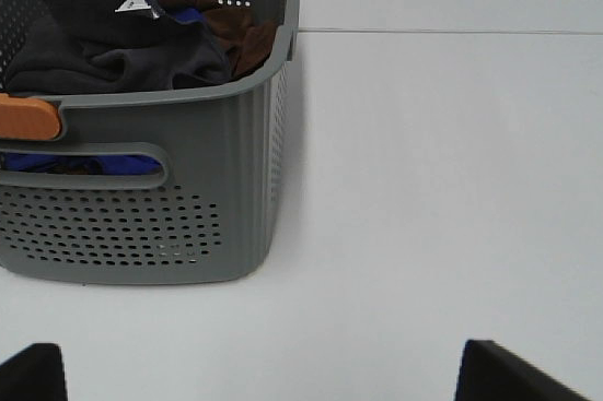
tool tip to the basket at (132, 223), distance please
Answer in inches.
Close to 10.5 in.
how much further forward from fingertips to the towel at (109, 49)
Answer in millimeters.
Roughly 356 mm ahead of the tips.
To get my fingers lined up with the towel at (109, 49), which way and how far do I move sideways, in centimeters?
Something like 11.5 cm to the left.
